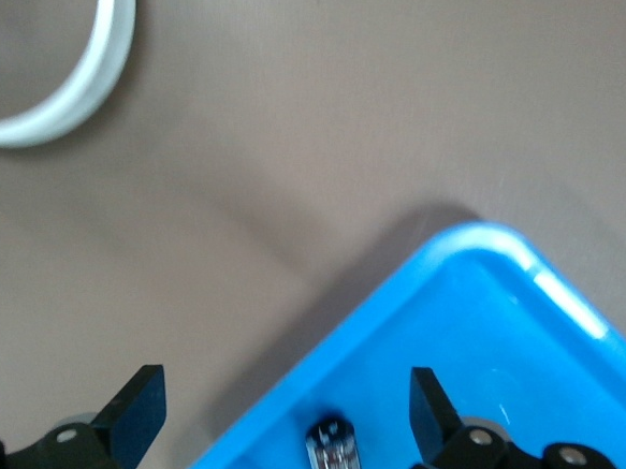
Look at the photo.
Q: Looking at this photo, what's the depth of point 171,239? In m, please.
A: I'd say 0.247 m.
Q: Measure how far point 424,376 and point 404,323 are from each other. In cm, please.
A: I'd say 10.7 cm.
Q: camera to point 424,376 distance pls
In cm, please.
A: The camera is 14.1 cm from point 424,376.
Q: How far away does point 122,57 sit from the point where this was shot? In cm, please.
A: Point 122,57 sits about 21.6 cm away.
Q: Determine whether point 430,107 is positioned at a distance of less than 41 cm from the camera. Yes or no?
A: Yes.
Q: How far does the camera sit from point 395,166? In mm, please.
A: The camera is 231 mm from point 395,166.
